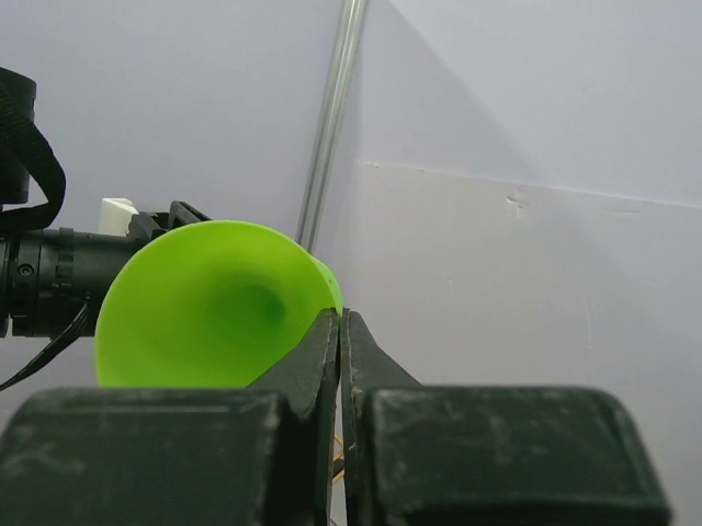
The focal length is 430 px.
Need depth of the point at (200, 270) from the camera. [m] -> 0.152 m
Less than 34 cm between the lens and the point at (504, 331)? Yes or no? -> no
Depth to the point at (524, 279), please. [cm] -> 53.0 cm
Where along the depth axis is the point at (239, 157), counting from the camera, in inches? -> 27.9 in
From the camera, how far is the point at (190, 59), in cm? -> 64.3 cm
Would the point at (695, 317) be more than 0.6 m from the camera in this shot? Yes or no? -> no
